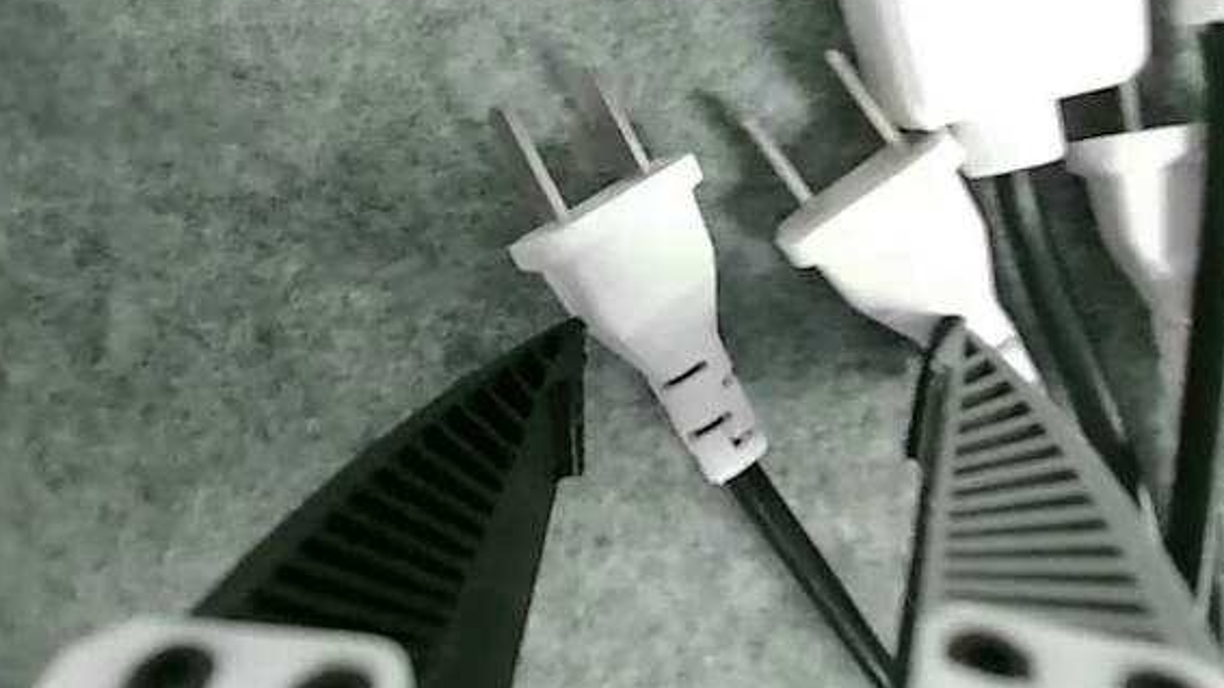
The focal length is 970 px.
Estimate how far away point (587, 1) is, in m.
0.102
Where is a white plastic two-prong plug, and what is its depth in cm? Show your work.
Position in the image: (896, 234)
Opposite edges: (848, 301), (961, 156)
Size in pixels = sqrt((961 - 848)^2 + (301 - 156)^2) = 184 px
Physical size: about 1.9 cm
Distance from the camera = focal length * physical size / size in pixels = 970 * 1.9 / 184 = 10.0 cm
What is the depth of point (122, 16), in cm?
10.4
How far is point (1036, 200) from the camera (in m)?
0.106
